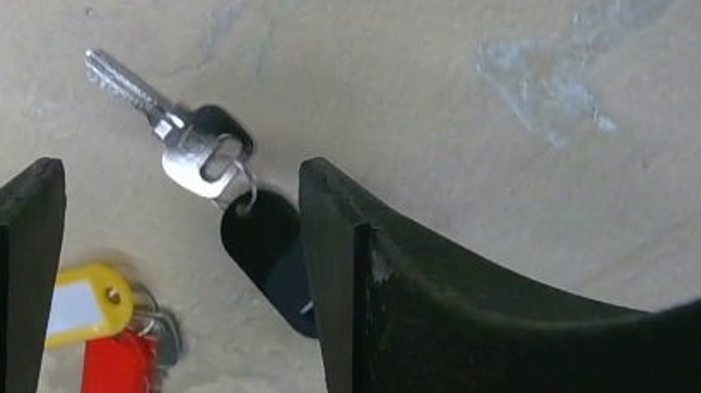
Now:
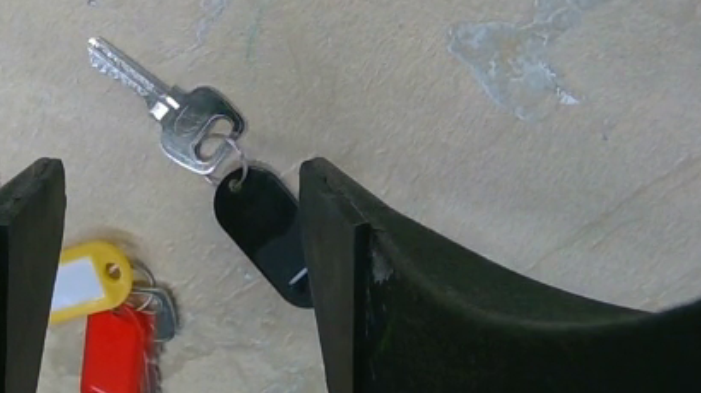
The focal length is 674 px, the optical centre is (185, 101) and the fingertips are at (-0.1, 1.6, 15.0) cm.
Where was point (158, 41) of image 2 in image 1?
[161, 55]
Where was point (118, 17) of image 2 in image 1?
[119, 29]
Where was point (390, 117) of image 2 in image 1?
[412, 139]
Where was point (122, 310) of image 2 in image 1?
[122, 335]
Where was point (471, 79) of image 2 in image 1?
[500, 101]
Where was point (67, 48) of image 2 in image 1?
[64, 61]
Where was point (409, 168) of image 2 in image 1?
[431, 194]
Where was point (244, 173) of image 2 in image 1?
[254, 197]
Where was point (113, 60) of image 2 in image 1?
[113, 75]
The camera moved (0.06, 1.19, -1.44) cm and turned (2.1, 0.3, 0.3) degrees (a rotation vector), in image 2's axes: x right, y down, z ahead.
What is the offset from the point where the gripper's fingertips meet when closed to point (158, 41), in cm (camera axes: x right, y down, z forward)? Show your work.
Match in image 1: (161, 55)
Lens distortion: small
With the camera's turn undone = (161, 55) rotated by (-2.1, -0.3, -0.3) degrees = (157, 80)
Disparity in y = 80 - 41 = 39 px
Pixels from centre = 80 - 101 = -21 px
Depth = (focal length * move down - pixels from centre * move ahead) / disparity = (674 * 1.19 - (-21) * (-1.44)) / 39 = (802.06 - 30.24) / 39 = 771.82 / 39 = 19.8 cm
Right of the camera = (x - centre x) * depth / focal length = (158 - 185) * 19.8 / 674 = -0.8 cm
Down from the camera = (y - centre y) * depth / focal length = (41 - 101) * 19.8 / 674 = -1.8 cm
Offset = (right, down, depth) - fingertips = (-0.8, -1.8, 19.8) - (-0.1, 1.6, 15.0) = (-0.7, -3.4, 4.8) cm
Between the fingers? no
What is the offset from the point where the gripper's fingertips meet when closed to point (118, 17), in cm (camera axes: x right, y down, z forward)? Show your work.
Match in image 1: (119, 29)
Lens distortion: small
With the camera's turn undone = (119, 29) rotated by (-2.1, -0.3, -0.3) degrees = (115, 54)
Disparity in y = 54 - 17 = 37 px
Pixels from centre = 54 - 101 = -47 px
Depth = (focal length * move down - pixels from centre * move ahead) / disparity = (674 * 1.19 - (-47) * (-1.44)) / 37 = (802.06 - 67.68) / 37 = 734.38 / 37 = 19.8 cm
Right of the camera = (x - centre x) * depth / focal length = (118 - 185) * 19.8 / 674 = -2.0 cm
Down from the camera = (y - centre y) * depth / focal length = (17 - 101) * 19.8 / 674 = -2.5 cm
Offset = (right, down, depth) - fingertips = (-2.0, -2.5, 19.8) - (-0.1, 1.6, 15.0) = (-1.9, -4.1, 4.8) cm
Between the fingers? no
